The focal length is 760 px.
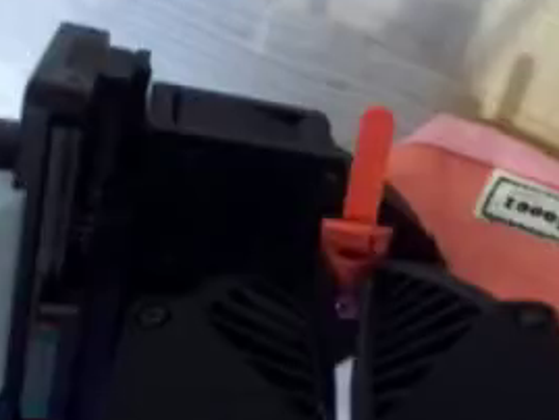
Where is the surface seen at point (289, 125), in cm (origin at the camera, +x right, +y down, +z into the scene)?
(0.3, -2.3, 20.3)

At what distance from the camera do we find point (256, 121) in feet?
0.653

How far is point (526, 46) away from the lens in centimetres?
28.0

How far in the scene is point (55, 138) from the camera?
0.172m

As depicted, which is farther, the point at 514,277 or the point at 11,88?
the point at 11,88

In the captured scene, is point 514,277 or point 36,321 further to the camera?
point 514,277

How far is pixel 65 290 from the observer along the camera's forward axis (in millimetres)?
188

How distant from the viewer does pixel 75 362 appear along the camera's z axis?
0.196 m

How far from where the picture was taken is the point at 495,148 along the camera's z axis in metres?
0.264

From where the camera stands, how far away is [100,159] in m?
0.179

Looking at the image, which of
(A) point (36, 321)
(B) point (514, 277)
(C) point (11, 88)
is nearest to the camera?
(A) point (36, 321)

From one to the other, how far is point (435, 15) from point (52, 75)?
0.556 ft

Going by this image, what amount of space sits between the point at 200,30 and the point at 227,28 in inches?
0.54

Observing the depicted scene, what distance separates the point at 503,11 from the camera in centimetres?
28.1

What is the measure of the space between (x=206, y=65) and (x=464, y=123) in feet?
0.412

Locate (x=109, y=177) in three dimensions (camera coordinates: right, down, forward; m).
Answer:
(-0.039, -0.008, 0.181)

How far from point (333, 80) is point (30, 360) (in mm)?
176
